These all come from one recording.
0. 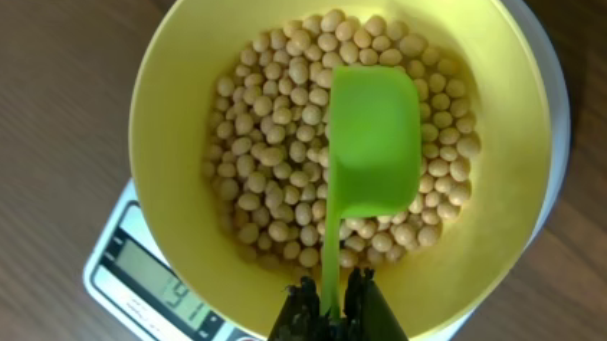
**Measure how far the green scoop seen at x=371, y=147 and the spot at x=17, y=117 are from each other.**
8.8 in

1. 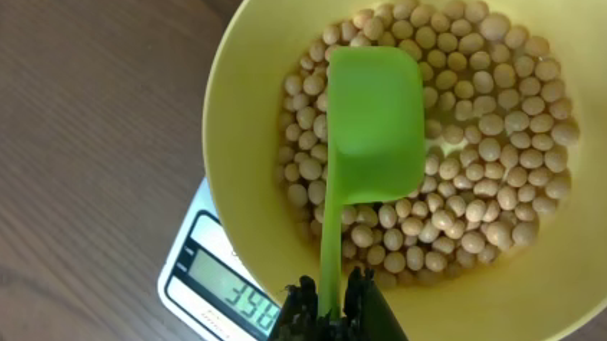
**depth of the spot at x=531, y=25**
5.4 in

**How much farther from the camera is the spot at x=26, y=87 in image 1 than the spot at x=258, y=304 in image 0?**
4.8 in

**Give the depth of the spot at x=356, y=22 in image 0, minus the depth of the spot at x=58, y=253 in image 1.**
-4.5 in

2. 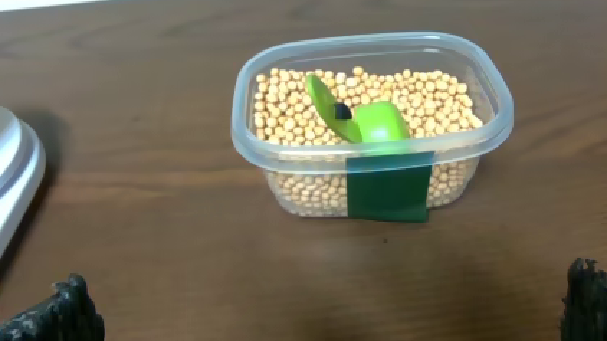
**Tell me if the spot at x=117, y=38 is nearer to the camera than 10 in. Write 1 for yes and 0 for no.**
0

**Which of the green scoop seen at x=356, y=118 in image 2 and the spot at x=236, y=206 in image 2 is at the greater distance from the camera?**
the spot at x=236, y=206 in image 2

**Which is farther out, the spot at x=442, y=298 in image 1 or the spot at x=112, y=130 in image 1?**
the spot at x=112, y=130 in image 1

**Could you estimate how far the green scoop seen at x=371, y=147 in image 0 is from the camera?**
4.6 in

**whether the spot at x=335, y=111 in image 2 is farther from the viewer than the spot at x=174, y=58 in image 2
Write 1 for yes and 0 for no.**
0

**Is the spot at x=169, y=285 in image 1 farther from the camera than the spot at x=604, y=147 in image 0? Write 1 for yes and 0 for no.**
1

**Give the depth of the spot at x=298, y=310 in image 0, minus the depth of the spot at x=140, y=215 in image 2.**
-9.1 in

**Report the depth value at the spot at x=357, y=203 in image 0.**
4.6 in

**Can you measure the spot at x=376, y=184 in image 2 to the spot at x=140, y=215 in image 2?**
6.4 in

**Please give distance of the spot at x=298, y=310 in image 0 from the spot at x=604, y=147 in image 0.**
6.4 in

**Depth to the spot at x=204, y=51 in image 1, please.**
9.0 in

